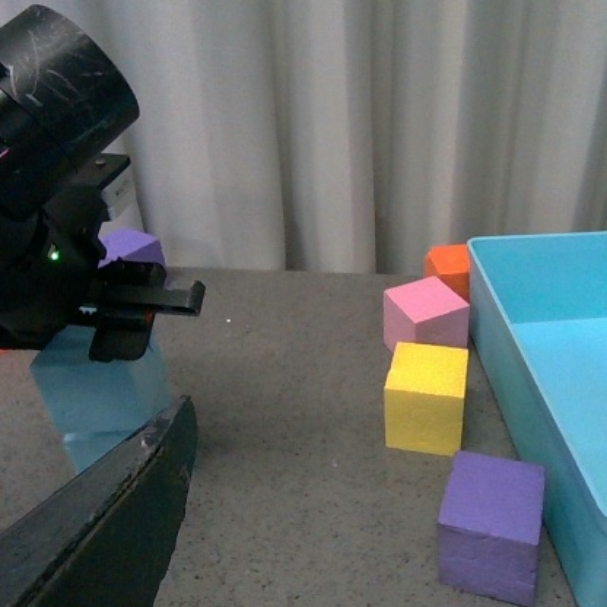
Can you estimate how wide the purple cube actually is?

2.3 in

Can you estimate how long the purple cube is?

3.2 in

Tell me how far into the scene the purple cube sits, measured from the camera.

12.9 in

